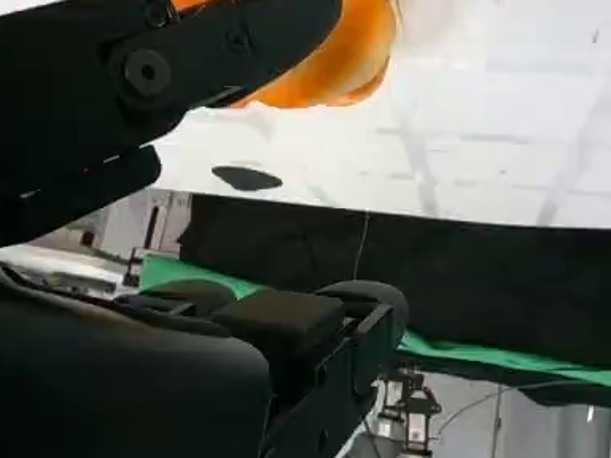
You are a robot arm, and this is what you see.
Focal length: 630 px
Question: Could you estimate how far point (417, 196) is from the camera, in inches? Return JSON.
Answer: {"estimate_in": 19.2}

Question: Which one is deeper in the image, point (573, 217) or point (541, 433)? Return JSON.
Answer: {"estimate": "point (541, 433)"}

Question: Give the depth of point (436, 318) relative to the camera. Answer in inches. Return JSON.
Answer: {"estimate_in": 33.1}

Question: Is point (575, 32) nearer the camera than point (486, 150), or is it the reverse? Return JSON.
Answer: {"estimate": "point (575, 32)"}

Question: Please report the distance between the lens and point (610, 185). Answer in inches. Return JSON.
Answer: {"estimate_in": 15.1}

